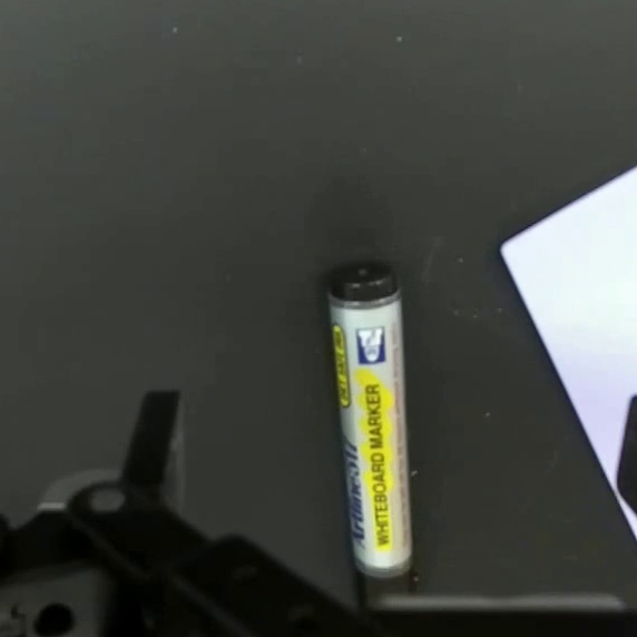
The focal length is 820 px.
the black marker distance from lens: 9 in
